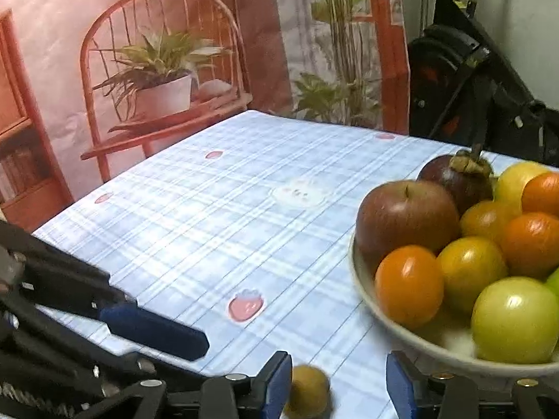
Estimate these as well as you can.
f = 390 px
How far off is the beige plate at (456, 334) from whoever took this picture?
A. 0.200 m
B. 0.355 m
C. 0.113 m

A

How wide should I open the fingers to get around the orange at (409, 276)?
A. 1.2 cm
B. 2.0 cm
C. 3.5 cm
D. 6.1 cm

C

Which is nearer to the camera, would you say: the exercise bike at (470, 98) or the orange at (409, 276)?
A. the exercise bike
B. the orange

B

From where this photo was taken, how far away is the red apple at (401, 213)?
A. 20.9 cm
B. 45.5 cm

A

